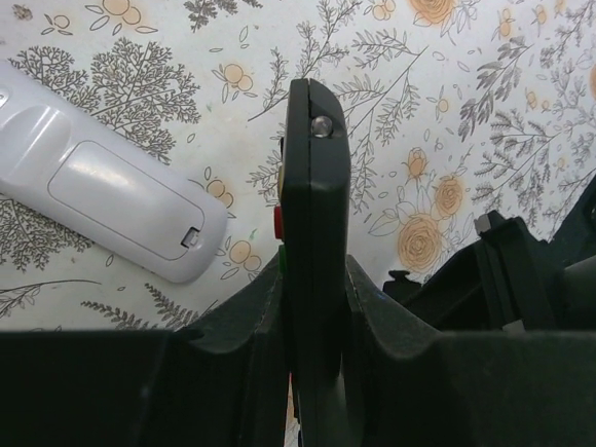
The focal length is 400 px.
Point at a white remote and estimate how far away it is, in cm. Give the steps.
Location: (67, 166)
Endpoints: (64, 225), (122, 136)
Apparent span = √((122 − 64)² + (225 − 136)²) = 106 px
Physical span ≈ 4.4 cm
Depth = focal length × physical span / apparent span = 400 × 4.4 / 106 = 16.6 cm
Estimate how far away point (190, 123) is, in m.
0.201
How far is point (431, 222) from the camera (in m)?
0.284
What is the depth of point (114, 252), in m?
0.182
